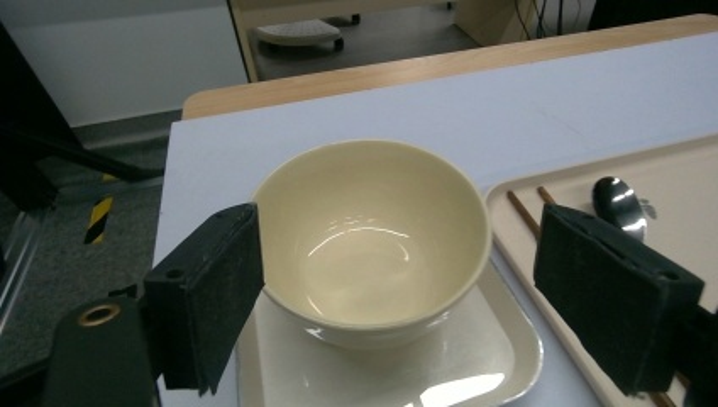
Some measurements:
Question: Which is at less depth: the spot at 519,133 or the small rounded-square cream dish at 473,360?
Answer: The nearer one is the small rounded-square cream dish at 473,360.

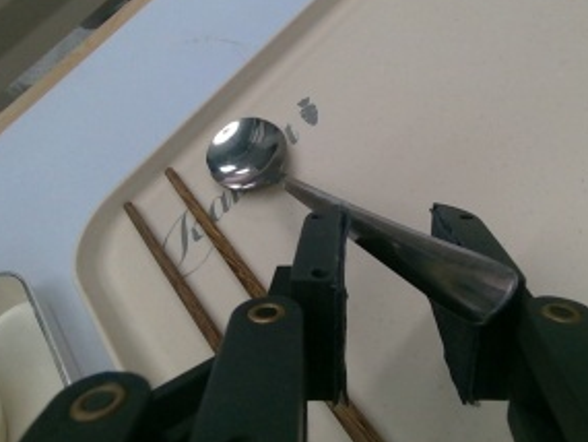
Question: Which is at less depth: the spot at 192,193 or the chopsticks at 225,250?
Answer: The nearer one is the chopsticks at 225,250.

